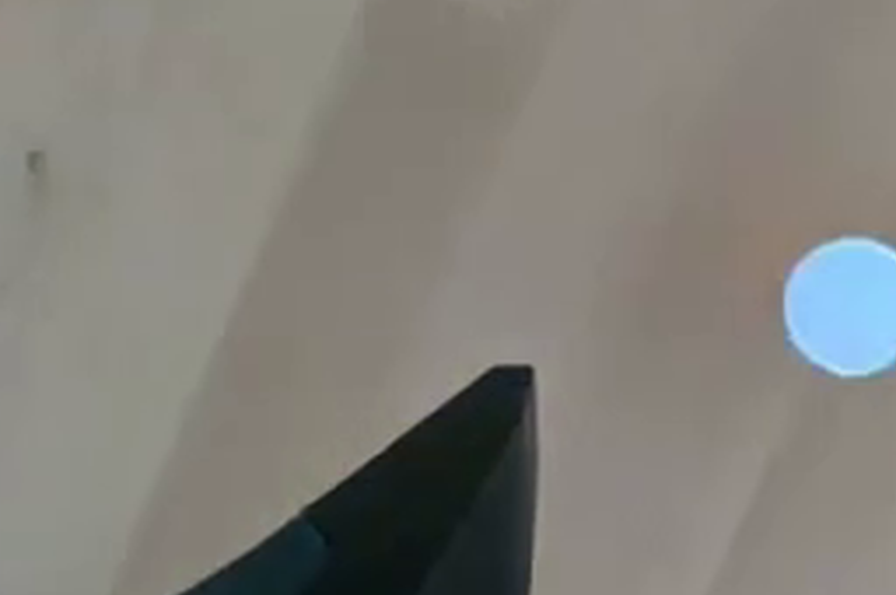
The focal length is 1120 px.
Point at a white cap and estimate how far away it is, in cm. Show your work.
Position in the image: (852, 302)
Edges: (852, 236), (852, 376)
Size in pixels = 376 − 236 = 140 px
Physical size ≈ 2.7 cm
Distance from the camera = focal length × physical size / size in pixels = 1120 × 2.7 / 140 = 21.6 cm
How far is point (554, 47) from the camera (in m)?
0.282
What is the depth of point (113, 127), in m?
0.294
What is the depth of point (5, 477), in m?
0.299
